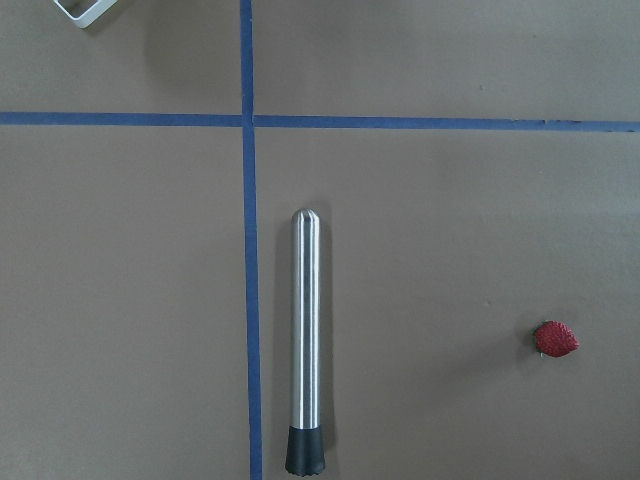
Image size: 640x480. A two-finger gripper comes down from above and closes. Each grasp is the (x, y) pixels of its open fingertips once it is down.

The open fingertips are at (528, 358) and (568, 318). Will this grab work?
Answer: Yes

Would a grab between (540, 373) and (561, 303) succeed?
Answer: Yes

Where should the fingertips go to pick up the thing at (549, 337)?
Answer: [[540, 365], [555, 309]]

